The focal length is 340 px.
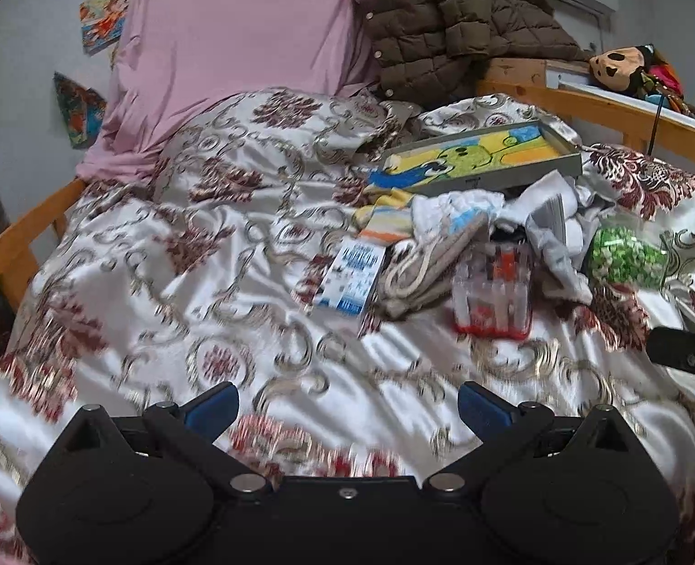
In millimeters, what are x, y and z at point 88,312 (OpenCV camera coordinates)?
(-271, 27, 279)

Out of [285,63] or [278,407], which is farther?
[285,63]

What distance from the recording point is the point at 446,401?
0.250 metres

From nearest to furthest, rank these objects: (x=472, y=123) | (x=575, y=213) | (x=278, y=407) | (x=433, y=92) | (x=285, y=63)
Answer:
1. (x=278, y=407)
2. (x=575, y=213)
3. (x=472, y=123)
4. (x=433, y=92)
5. (x=285, y=63)

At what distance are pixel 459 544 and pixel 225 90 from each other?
3.750 ft

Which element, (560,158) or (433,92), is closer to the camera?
(560,158)

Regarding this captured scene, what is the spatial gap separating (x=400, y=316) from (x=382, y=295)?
0.036 metres

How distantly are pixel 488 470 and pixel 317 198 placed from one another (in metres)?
0.612

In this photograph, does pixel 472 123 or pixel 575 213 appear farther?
pixel 472 123

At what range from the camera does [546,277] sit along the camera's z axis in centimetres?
28.4

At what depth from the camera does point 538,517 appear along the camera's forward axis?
1.66 inches

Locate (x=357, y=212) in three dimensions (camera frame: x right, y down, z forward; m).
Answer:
(0.015, -0.112, 0.535)

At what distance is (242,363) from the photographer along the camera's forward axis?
0.303 m

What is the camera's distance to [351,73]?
1096mm

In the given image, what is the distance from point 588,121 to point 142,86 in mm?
1166

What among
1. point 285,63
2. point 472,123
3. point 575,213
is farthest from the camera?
point 285,63

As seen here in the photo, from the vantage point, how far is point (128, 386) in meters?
0.222

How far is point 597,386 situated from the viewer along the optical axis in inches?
8.43

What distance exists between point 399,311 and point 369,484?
0.282 meters

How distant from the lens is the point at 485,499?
5.0 cm

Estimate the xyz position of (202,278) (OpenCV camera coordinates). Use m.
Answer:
(-0.191, -0.006, 0.420)

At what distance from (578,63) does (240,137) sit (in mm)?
932

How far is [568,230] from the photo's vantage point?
32.2 centimetres
